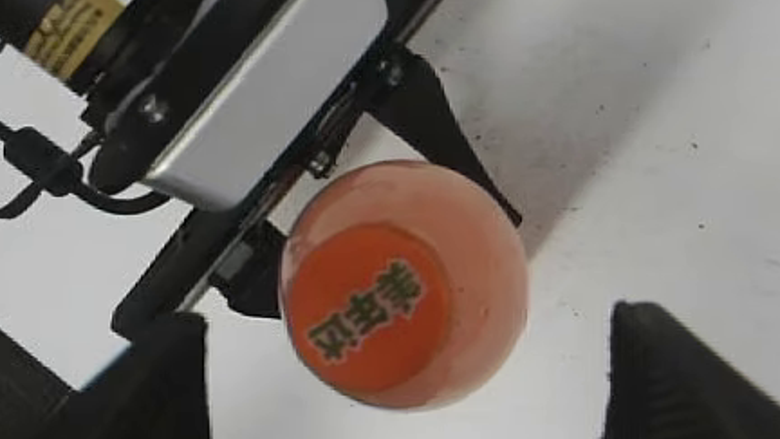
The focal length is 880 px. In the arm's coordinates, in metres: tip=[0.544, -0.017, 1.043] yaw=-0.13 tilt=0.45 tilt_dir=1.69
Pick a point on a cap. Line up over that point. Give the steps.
Cap: at (374, 300)
Where the gripper would land: (429, 339)
Offset right in the picture ~ -0.010 m
Offset up in the picture ~ 0.007 m
Picture right, in the arm's axes = (cos(yaw), sin(yaw)) = (cos(-0.13), sin(-0.13)) = (0.992, -0.130)
Picture up, in the arm's axes = (-sin(yaw), cos(yaw)) = (0.130, 0.992)
Move = offset right * picture right + offset up * picture up = -0.010 * (0.992, -0.130) + 0.007 * (0.130, 0.992) = (-0.009, 0.008) m
Target = tip + move = (0.544, -0.017) + (-0.009, 0.008) = (0.535, -0.009) m
Length of the move = sqrt((-0.009)**2 + 0.008**2) = 0.012 m
Lined up before moving (within 0.02 m)? 0.012 < 0.02, so yes
